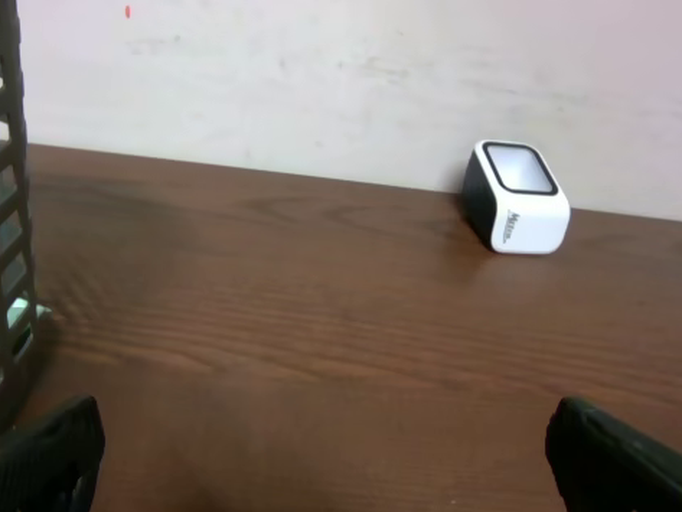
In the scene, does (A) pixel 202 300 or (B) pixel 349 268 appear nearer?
(A) pixel 202 300

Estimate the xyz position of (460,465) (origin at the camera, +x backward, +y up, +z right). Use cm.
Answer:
(-27.9, -12.4, 7.1)

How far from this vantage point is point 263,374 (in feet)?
1.024

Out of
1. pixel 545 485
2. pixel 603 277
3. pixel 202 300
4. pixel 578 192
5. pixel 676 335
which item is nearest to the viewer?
pixel 545 485

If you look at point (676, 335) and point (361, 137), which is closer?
point (676, 335)

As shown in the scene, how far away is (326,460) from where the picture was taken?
266mm

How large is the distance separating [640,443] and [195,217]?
44.6cm

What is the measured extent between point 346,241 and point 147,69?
30.2 centimetres

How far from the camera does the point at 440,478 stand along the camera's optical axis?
10.61 inches

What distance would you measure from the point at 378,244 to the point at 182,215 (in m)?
0.201

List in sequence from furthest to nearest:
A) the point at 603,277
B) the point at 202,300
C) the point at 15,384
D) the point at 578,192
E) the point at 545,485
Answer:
the point at 578,192
the point at 603,277
the point at 202,300
the point at 545,485
the point at 15,384

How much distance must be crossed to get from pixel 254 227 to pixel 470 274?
21.9cm

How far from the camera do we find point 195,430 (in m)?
0.268

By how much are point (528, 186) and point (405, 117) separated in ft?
0.540

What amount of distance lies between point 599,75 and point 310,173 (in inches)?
14.10

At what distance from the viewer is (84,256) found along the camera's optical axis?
0.385 metres

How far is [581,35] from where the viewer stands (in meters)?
0.529

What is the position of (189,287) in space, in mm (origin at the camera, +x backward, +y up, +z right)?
(-374, -26, -123)

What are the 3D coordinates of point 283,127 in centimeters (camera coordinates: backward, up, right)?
(-56.5, 15.5, -7.0)

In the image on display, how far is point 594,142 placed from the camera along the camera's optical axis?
59.7 centimetres

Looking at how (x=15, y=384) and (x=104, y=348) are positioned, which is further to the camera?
(x=104, y=348)

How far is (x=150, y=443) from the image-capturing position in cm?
25.6

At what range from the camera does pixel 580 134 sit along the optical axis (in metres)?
0.591
